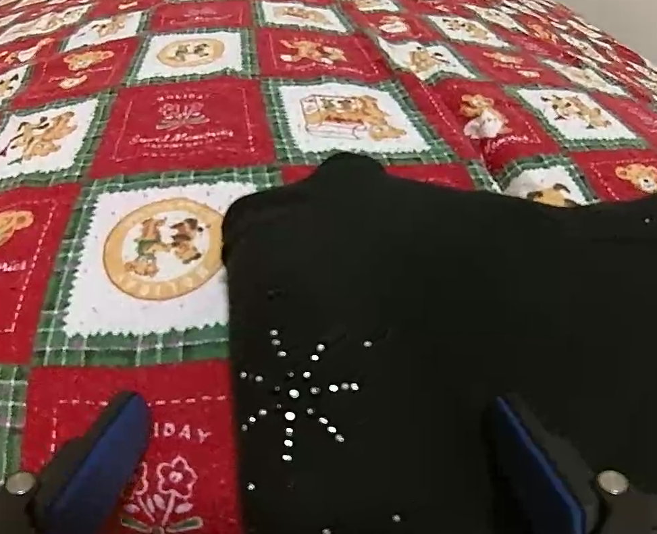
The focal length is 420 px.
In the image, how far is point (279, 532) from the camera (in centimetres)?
8.5

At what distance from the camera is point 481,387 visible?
4.35 inches

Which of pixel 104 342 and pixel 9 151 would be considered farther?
pixel 9 151

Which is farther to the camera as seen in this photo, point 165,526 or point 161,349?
point 161,349

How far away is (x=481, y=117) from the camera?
0.244 meters

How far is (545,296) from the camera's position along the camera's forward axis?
128 millimetres

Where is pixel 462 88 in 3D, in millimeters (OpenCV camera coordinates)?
(97, -129, 269)

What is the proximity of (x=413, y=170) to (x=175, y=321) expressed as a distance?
0.444 feet

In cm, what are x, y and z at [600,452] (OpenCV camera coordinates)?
(8.4, 5.6, 9.8)

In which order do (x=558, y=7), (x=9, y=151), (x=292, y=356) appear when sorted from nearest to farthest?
(x=292, y=356)
(x=9, y=151)
(x=558, y=7)

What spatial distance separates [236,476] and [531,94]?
31.5 cm

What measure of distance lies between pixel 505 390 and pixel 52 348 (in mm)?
146

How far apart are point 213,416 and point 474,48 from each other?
38.8 centimetres

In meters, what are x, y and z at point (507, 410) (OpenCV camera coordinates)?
(0.047, 0.037, 0.096)

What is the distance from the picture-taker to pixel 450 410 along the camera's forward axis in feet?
0.348

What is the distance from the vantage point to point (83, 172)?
0.578 ft

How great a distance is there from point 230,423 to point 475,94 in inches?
10.40

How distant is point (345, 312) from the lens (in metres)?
0.121

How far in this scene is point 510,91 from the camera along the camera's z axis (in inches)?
10.82

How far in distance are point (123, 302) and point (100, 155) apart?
99mm

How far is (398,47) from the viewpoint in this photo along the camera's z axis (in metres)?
0.319

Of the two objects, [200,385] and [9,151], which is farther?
[9,151]

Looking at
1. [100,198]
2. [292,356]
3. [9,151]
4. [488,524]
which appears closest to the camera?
[488,524]
